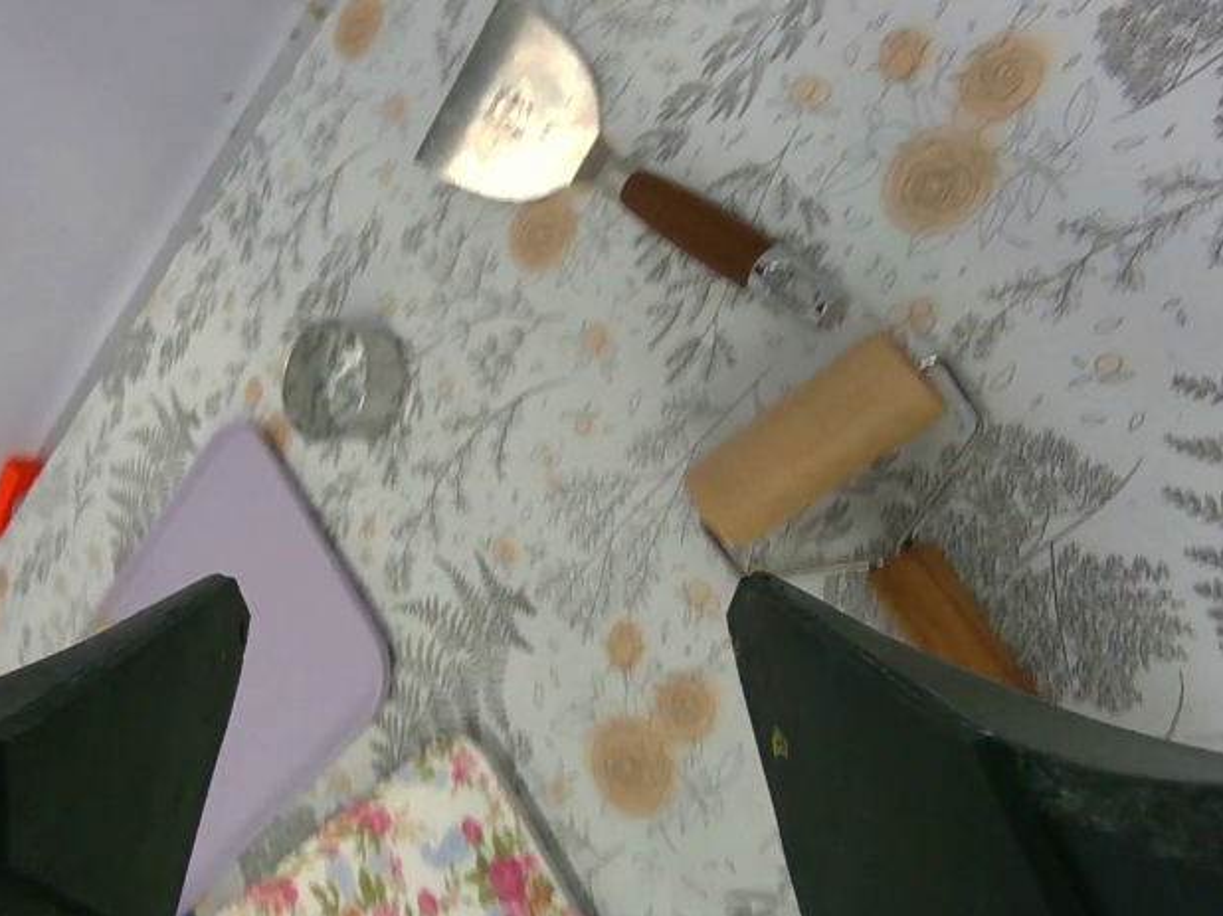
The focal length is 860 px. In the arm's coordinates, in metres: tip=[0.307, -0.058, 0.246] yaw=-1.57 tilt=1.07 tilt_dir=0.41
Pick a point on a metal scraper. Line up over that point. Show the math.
Metal scraper: at (515, 143)
Spot straight below the gripper: (849, 555)
Error right in the image ≈ -0.155 m
Error up in the image ≈ 0.211 m
Image right, in the arm's axes = (cos(yaw), sin(yaw)) = (cos(-1.57), sin(-1.57)) = (0.001, -1.000)
Image up, in the arm's axes = (-sin(yaw), cos(yaw)) = (1.000, 0.001)
Move = error right · image right + error up · image up = -0.155 · (0.001, -1.000) + 0.211 · (1.000, 0.001) = (0.211, 0.155) m
New position = tip + move = (0.307, -0.058) + (0.211, 0.155) = (0.518, 0.097) m
Length of the move = √(0.211² + 0.155²) = 0.262 m
Lined up before moving (within 0.02 m)? 0.262 ≥ 0.02, so no
